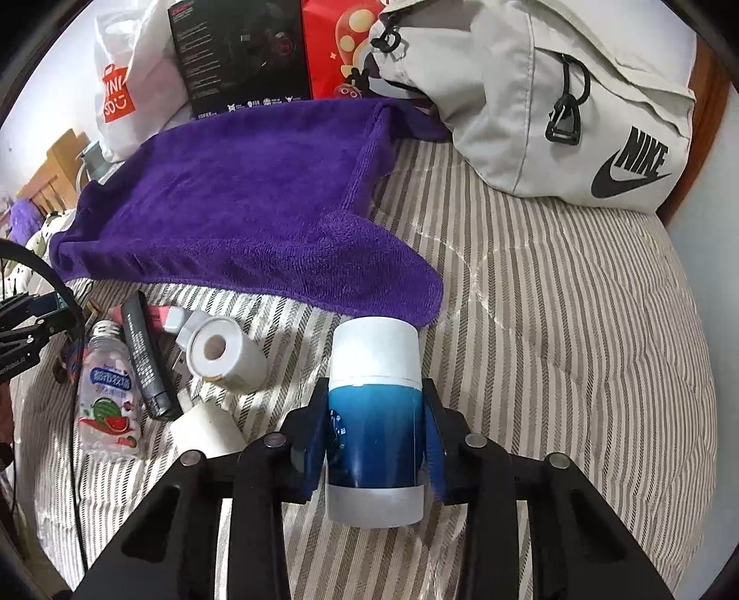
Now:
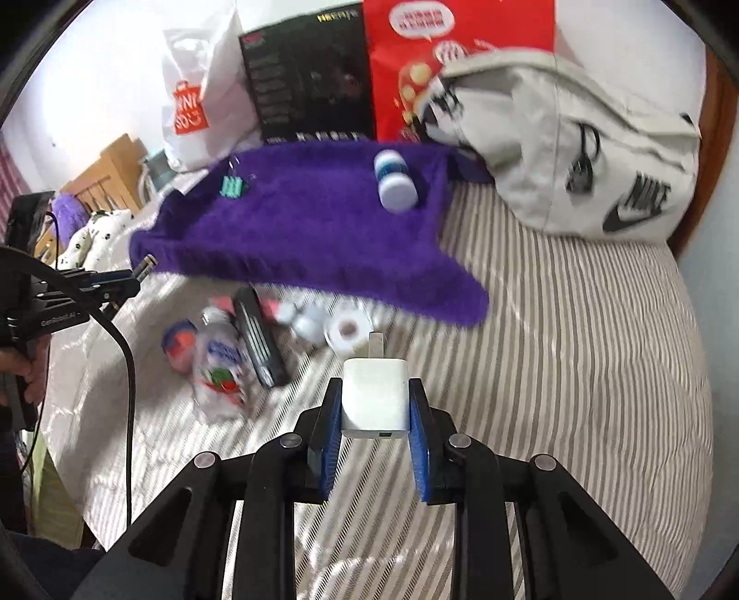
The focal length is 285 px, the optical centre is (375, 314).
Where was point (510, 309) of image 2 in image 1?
[474, 298]
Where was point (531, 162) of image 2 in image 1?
[498, 104]
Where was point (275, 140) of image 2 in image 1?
[206, 115]
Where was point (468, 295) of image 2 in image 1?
[411, 281]
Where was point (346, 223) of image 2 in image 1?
[260, 197]
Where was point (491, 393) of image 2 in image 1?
hidden
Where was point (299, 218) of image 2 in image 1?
[209, 197]
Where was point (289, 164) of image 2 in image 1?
[212, 138]
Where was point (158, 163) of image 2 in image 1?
[93, 156]
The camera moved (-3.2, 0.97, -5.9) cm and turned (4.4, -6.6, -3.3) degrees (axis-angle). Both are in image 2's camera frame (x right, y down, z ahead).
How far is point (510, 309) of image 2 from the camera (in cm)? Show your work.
Same point in image 1: (474, 298)
Lens distortion: too large to triangulate
Depth ≈ 20.1 cm
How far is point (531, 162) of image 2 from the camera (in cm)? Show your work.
Same point in image 1: (498, 104)
Lens distortion: too large to triangulate
Depth ≈ 19.5 cm
